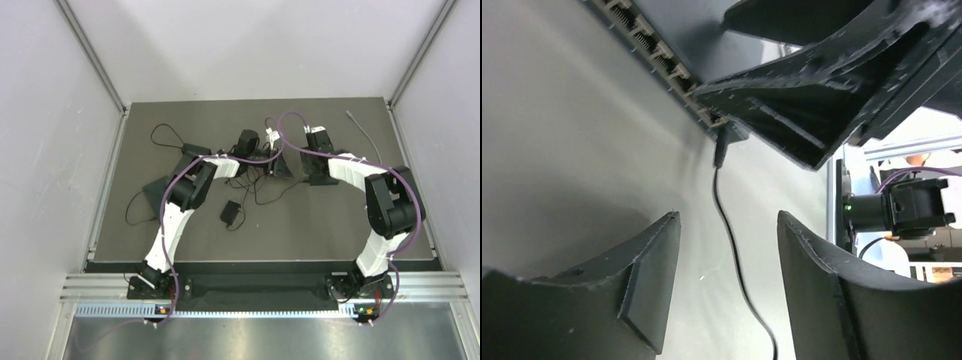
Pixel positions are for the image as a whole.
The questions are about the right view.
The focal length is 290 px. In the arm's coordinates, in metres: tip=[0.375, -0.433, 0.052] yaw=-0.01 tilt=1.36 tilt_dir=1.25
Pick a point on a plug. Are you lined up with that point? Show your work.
Plug: at (723, 137)
Where the gripper would land if lowered straight down: (680, 224)
Gap right in the image ≈ 0.019 m
Gap up in the image ≈ 0.059 m
Image right, in the arm's axes = (cos(yaw), sin(yaw)) = (cos(-0.01), sin(-0.01)) = (1.000, -0.010)
Image up, in the arm's axes = (-sin(yaw), cos(yaw)) = (0.010, 1.000)
Move = gap right · image right + gap up · image up = 0.019 · (1.000, -0.010) + 0.059 · (0.010, 1.000) = (0.020, 0.059) m
Target = tip + move = (0.375, -0.433) + (0.020, 0.059) = (0.395, -0.374) m
Distance to move = √(0.020² + 0.059²) = 0.062 m
Lined up (within 0.02 m)? 0.062 ≥ 0.02, so no
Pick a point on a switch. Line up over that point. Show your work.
Switch: at (679, 33)
Where the gripper would land if lowered straight down: (680, 224)
Gap right in the image ≈ -0.038 m
Gap up in the image ≈ 0.091 m
Image right, in the arm's axes = (cos(yaw), sin(yaw)) = (cos(-0.01), sin(-0.01)) = (1.000, -0.010)
Image up, in the arm's axes = (-sin(yaw), cos(yaw)) = (0.010, 1.000)
Move = gap right · image right + gap up · image up = -0.038 · (1.000, -0.010) + 0.091 · (0.010, 1.000) = (-0.037, 0.091) m
Target = tip + move = (0.375, -0.433) + (-0.037, 0.091) = (0.338, -0.342) m
Distance to move = √((-0.037)² + 0.091²) = 0.098 m
Lined up already (within 0.02 m)? 0.098 ≥ 0.02, so no
